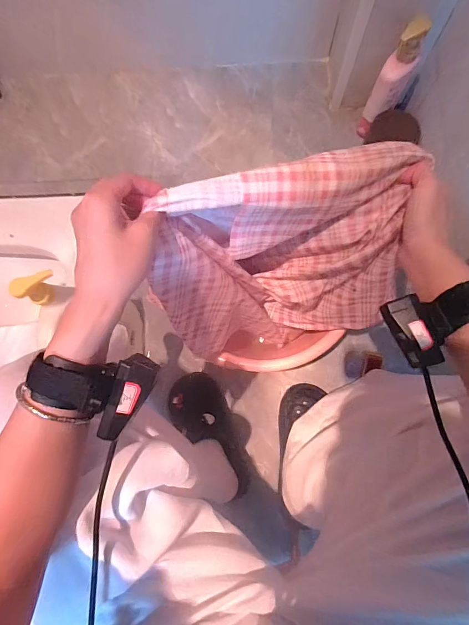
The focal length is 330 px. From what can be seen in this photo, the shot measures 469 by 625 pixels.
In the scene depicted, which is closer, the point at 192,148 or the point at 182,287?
the point at 182,287

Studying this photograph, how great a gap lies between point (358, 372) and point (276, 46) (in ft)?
2.631

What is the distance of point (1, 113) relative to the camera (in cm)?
86.1

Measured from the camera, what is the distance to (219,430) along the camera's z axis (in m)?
0.686

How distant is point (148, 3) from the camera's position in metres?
0.776

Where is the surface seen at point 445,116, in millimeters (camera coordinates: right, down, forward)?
(384, -356, 605)

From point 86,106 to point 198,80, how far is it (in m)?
0.293

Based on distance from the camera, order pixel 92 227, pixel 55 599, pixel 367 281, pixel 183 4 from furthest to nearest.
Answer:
pixel 183 4
pixel 367 281
pixel 55 599
pixel 92 227

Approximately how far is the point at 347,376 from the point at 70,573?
579mm

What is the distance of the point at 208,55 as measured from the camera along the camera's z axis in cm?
82.5

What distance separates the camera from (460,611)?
0.302m

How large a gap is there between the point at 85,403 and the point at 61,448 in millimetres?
38

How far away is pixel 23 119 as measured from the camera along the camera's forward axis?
859 millimetres

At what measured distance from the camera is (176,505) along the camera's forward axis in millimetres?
369

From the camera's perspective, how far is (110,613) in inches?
12.71

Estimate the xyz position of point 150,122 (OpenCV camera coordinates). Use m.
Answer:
(-0.212, -0.479, 0.839)

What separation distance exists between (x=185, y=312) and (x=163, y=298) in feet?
0.169

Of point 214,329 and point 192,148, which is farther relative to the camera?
point 192,148

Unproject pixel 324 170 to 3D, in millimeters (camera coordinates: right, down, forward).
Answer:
(88, -139, 326)

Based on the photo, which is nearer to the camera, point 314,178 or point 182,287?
point 314,178

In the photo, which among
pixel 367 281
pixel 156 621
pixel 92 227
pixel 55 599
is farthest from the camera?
pixel 367 281

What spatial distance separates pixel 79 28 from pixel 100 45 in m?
0.051

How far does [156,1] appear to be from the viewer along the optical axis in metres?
0.774
